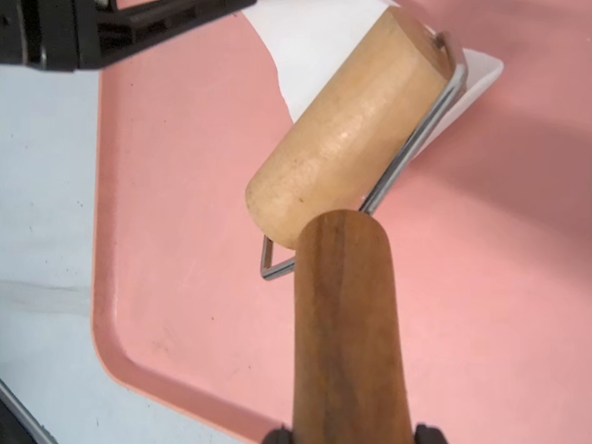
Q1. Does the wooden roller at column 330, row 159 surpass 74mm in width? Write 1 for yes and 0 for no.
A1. 0

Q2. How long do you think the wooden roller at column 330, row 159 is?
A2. ~0.089m

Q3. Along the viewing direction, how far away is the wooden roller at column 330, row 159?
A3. ~0.149m

